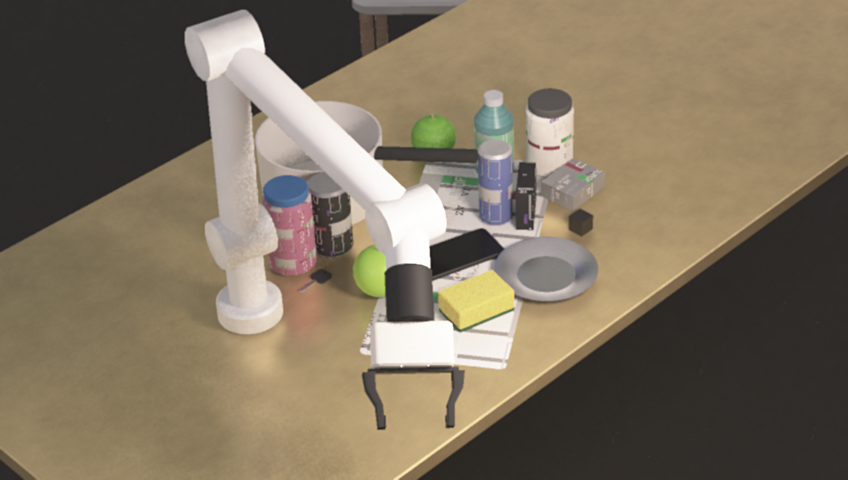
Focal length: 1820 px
Measured from the camera, pixel <38, 348> is 2.7 metres away.
The distance between the lens and the plate at <547, 268> is 2.8 metres.
The distance from the camera to the jar at <290, 224> is 2.7 metres.
distance from the jar at <290, 224> to the box at <572, 184> is roughly 0.5 metres
Between pixel <403, 288> and pixel <571, 282>, the more distant from the lens is pixel <571, 282>.
Ranking pixel <105, 382> and pixel <743, 261> by depth, the farther comes out as pixel <743, 261>.
